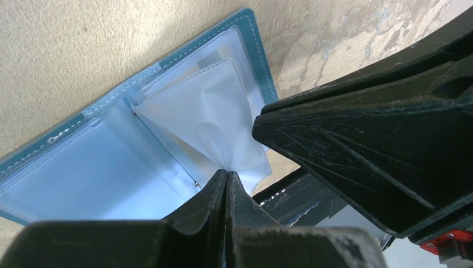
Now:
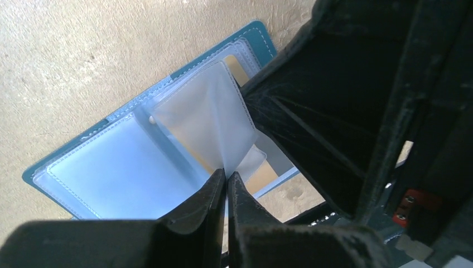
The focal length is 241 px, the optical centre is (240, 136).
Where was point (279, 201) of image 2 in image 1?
hidden
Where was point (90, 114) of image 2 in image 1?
[67, 97]
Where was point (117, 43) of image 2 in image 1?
[120, 19]
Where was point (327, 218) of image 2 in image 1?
[272, 197]
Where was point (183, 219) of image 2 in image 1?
on the gripper
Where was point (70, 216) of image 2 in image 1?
[12, 222]
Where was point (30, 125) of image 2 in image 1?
out of view
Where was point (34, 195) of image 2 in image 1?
out of view
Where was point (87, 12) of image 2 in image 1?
out of view
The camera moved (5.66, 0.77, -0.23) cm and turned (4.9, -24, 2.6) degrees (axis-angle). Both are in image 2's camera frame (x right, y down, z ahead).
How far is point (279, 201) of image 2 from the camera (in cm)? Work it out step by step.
In image 1: hidden, so can't triangulate
Depth by eye ≈ 18.9 cm
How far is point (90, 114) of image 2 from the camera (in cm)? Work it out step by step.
In image 1: (67, 97)
Lens distortion: small
Without the rotation = (67, 97) rotated by (-4.9, 24, -2.6) degrees = (190, 127)
Disparity in x = 190 − 90 = 100 px
Pixels from centre = 190 − 240 = -50 px
Depth = (focal length × move right − pixels from centre × move ahead) / disparity = (241 × 5.66 − (-50) × (-0.23)) / 100 = (1364.06 − 11.5) / 100 = 1352.56 / 100 = 13.5 cm
